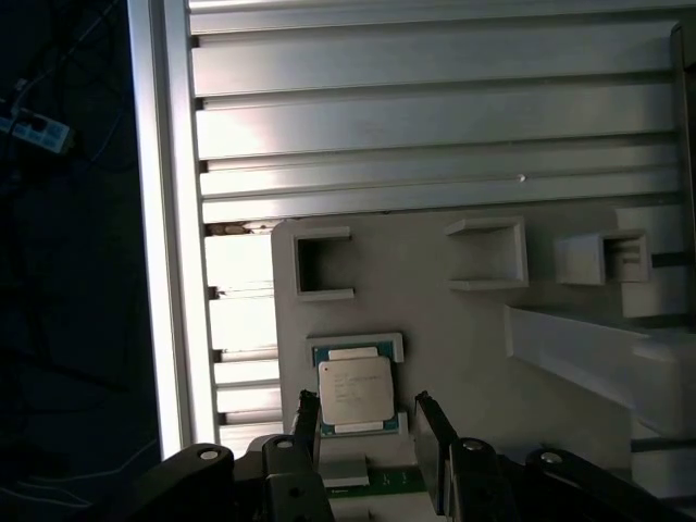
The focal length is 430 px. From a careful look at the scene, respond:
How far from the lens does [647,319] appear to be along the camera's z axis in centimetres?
27.5

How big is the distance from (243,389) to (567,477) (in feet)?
0.707

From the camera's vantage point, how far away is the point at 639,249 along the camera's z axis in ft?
0.761

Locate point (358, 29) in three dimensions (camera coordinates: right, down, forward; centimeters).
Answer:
(0.8, -15.2, 27.1)

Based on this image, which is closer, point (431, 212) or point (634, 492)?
point (634, 492)

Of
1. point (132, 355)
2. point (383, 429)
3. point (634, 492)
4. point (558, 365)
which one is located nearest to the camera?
point (634, 492)

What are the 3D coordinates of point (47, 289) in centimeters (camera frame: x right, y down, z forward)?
(-76.1, 5.3, 108.7)

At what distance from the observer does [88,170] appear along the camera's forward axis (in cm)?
109.4

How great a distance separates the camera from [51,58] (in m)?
1.093

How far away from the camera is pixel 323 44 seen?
27.0 centimetres

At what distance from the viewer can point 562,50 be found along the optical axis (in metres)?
0.272

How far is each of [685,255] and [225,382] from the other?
0.996 ft

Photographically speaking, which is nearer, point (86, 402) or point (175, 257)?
point (175, 257)

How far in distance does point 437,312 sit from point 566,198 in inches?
4.37

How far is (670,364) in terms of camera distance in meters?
0.129

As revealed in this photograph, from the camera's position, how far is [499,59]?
27.2 cm

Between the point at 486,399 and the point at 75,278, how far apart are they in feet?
3.718

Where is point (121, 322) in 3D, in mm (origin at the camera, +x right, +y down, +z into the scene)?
(-573, 136, 1094)

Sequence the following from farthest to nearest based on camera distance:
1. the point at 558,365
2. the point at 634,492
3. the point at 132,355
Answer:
the point at 132,355 > the point at 558,365 > the point at 634,492

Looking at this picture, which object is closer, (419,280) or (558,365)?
(558,365)

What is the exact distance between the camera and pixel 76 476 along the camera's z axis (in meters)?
1.104

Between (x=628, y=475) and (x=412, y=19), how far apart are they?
0.320m

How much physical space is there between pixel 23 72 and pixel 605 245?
137.8 centimetres
